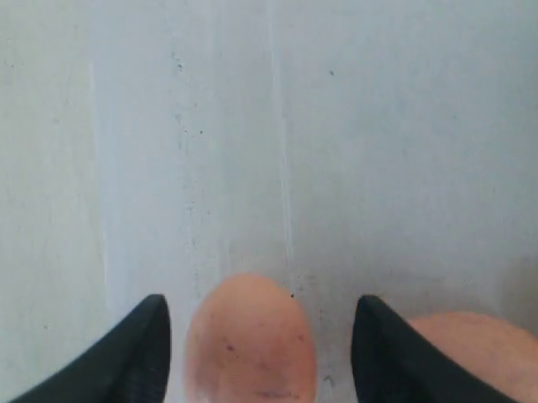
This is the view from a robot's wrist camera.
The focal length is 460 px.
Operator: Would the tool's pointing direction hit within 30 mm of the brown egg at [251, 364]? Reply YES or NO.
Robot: YES
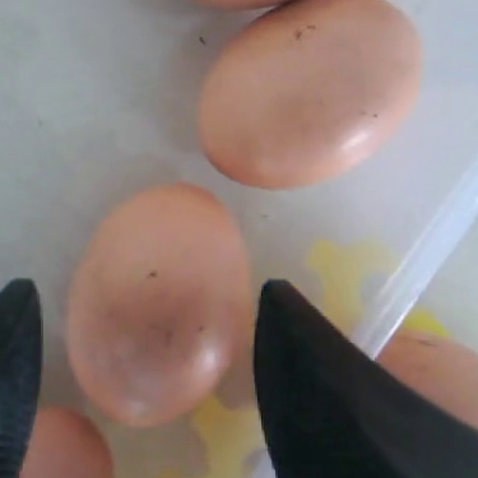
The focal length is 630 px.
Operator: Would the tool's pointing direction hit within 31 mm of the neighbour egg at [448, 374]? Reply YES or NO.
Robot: NO
